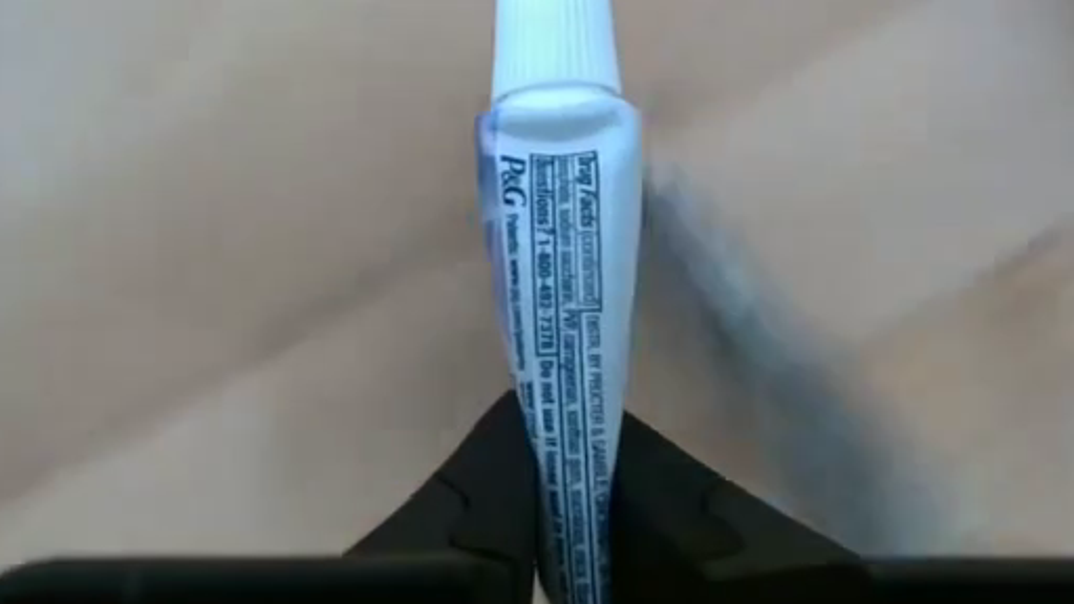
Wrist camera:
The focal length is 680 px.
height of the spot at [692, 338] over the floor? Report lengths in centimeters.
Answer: 0.0
